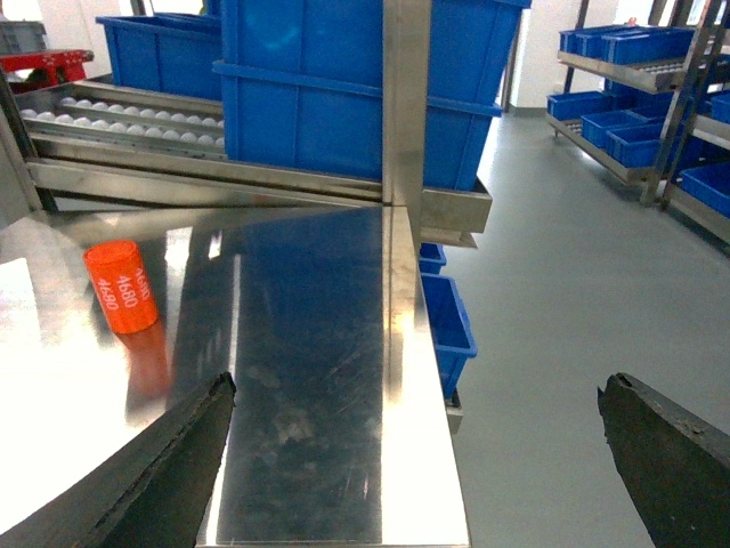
How far into the scene is the spot at (142, 102), counting from the camera? [cm] Digits only. -> 113.7
Which would the camera see as farther away: the spot at (193, 461) or the spot at (105, 151)? -> spot at (105, 151)
is the stacked blue bins located at (319, 79) behind the spot at (300, 508) depth-wise
(Y/N) -> Y
Say the depth of the spot at (76, 321). [cm] Digits only. -> 48.0
Of the spot at (191, 385) and the spot at (335, 147), which lies nearer to the camera? -> spot at (191, 385)
